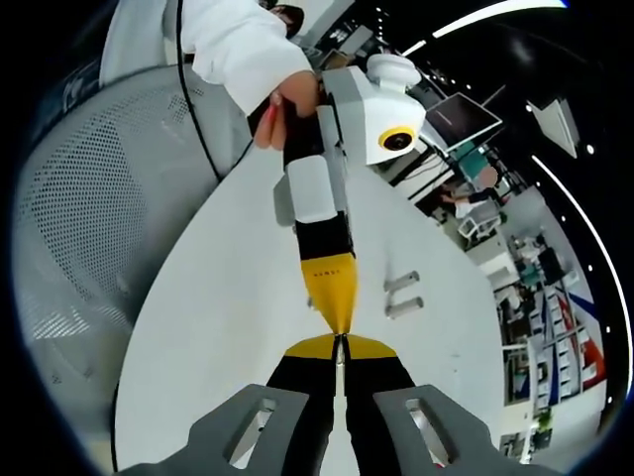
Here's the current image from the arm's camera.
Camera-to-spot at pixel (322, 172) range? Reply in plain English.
Around 9.6 cm.
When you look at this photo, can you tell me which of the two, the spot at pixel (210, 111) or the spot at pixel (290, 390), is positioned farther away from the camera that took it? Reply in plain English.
The spot at pixel (210, 111), I'd say.
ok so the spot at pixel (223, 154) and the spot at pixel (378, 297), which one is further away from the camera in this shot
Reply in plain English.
The spot at pixel (378, 297) is farther.
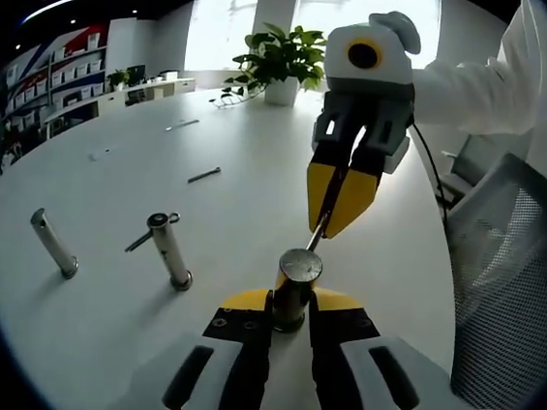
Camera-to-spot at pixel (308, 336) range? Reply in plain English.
Around 11.6 cm.
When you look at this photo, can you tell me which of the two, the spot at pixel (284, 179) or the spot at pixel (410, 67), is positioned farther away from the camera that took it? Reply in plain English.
The spot at pixel (284, 179), I'd say.
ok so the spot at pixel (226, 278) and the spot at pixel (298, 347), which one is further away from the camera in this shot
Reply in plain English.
The spot at pixel (226, 278) is farther.
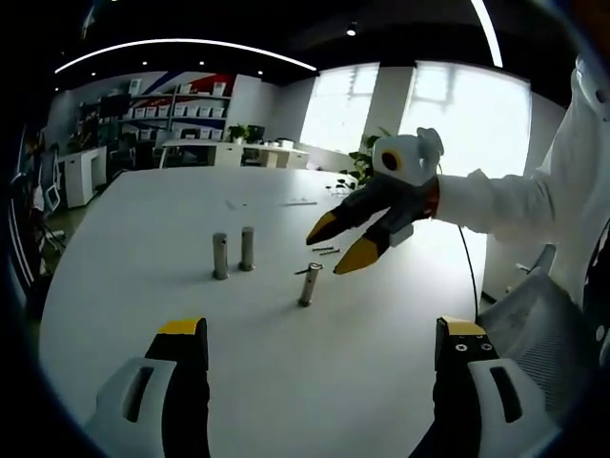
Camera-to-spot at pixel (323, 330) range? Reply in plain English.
Around 22.8 cm.
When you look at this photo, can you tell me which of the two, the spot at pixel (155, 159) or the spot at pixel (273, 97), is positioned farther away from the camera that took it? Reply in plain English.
The spot at pixel (273, 97), I'd say.
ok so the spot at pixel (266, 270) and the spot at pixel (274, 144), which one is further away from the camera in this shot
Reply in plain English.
The spot at pixel (274, 144) is farther.
